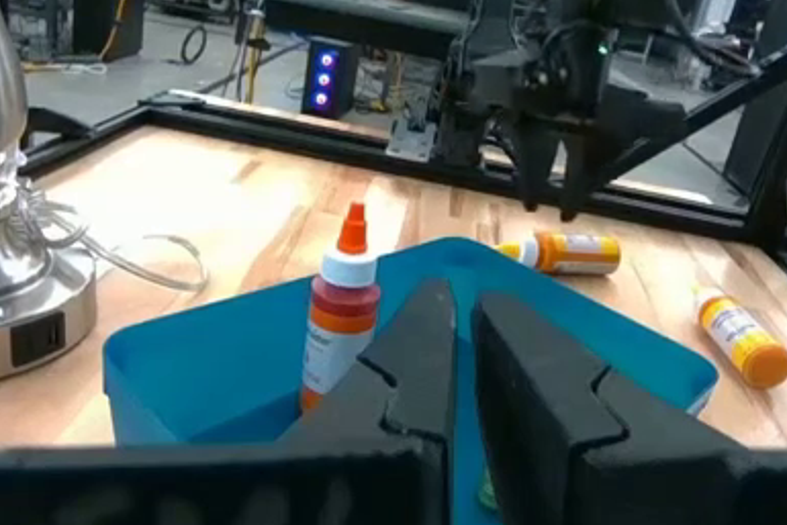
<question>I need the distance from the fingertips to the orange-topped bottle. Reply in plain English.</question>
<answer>That's about 215 mm.</answer>
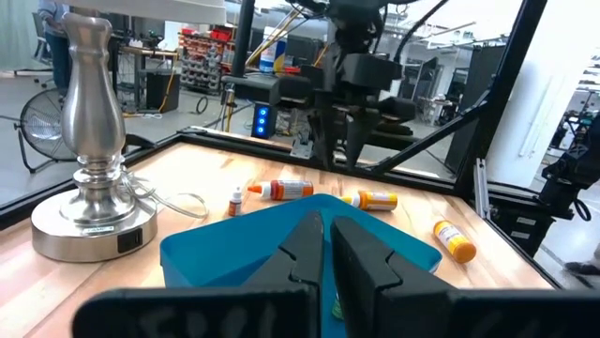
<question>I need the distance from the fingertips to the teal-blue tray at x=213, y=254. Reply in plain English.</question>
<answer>That's about 259 mm.</answer>
